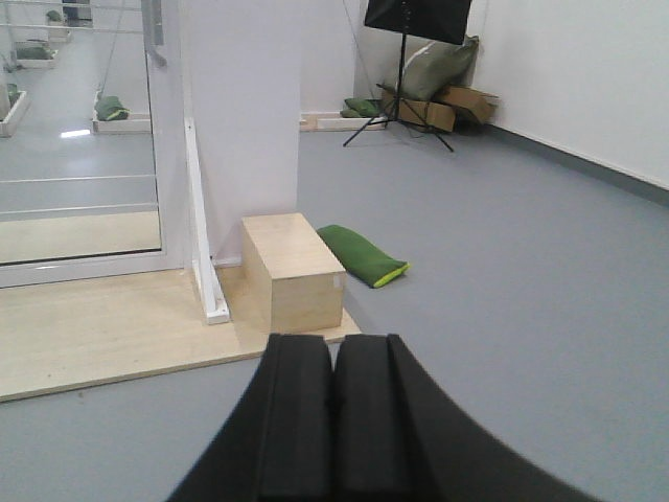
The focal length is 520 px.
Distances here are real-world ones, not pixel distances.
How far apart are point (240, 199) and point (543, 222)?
1.599 m

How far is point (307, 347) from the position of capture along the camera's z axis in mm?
126

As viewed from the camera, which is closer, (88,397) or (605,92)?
(88,397)

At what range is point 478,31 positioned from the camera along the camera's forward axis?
442.8 cm

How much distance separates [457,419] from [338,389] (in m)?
0.025

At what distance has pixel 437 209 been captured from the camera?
9.003ft

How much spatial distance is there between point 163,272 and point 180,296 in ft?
0.625

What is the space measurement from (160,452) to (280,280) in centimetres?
53.8

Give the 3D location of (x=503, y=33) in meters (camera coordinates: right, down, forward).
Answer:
(1.320, -1.557, 4.152)

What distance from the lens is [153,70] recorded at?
166.1cm

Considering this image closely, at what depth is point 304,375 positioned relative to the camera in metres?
0.113

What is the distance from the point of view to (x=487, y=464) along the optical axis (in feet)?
0.274

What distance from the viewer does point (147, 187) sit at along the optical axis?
1.873 m

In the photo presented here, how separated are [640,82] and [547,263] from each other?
1.597m

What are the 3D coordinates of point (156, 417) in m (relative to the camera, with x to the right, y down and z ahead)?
(-0.438, 0.456, 1.276)

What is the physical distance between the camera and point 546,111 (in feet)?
12.475

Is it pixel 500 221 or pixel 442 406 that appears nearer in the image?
pixel 442 406

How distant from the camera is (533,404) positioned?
1.420 meters

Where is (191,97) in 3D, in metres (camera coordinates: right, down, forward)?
(-0.477, -0.442, 1.732)

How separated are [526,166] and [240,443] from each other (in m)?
3.784

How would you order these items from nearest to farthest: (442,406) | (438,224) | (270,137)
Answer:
(442,406) < (270,137) < (438,224)

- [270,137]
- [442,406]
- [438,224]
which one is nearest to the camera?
[442,406]

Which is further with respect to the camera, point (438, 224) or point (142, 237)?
point (438, 224)
